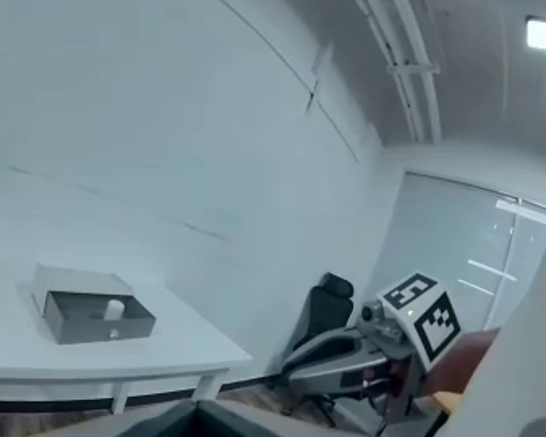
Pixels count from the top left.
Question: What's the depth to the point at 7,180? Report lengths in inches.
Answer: ~19.5 inches

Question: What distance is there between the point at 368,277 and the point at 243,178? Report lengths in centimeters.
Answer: ~185.0 centimeters

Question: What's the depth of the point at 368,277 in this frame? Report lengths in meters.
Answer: ~2.535 meters

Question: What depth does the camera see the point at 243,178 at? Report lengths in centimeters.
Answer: ~130.5 centimeters

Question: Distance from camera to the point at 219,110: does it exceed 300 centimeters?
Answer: nope

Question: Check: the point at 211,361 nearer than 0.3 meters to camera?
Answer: nope

